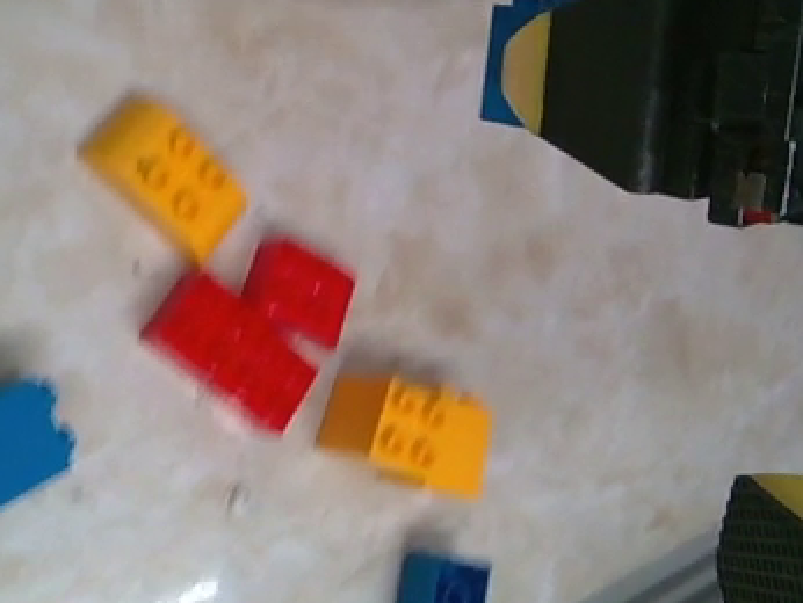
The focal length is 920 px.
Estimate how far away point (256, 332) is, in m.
0.34
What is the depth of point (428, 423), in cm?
36.1
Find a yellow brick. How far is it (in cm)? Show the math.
Position in the image: (142, 151)
Opposite edges: (109, 120), (231, 228)
Apparent span = sqrt((231 - 109)**2 + (228 - 120)**2) = 163 px
Real span ~ 6.0 cm
Distance from the camera = focal length * real span / apparent span = 920 * 6.0 / 163 = 33.9 cm
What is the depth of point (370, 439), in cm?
35.1
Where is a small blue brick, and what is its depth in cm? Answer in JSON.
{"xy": [8, 434], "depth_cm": 27.7}
